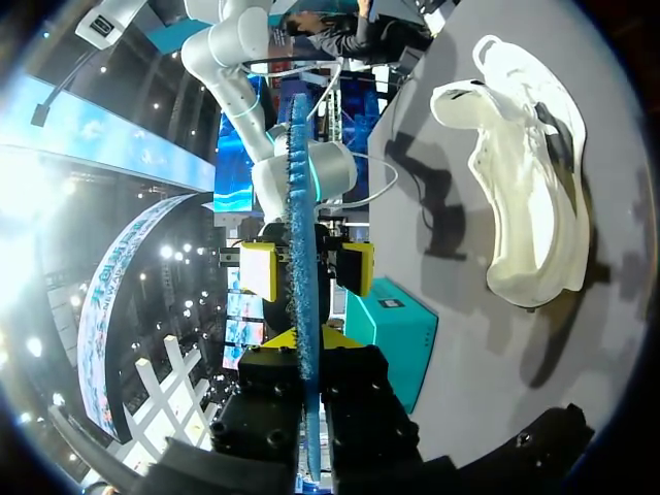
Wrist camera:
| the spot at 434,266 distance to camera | 16.7 inches. |
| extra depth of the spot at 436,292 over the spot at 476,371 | 6.6 inches. |
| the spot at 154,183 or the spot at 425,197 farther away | The spot at 154,183. |
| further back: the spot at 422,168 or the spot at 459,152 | The spot at 422,168. |
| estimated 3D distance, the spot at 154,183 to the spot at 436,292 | 227.8 inches. |
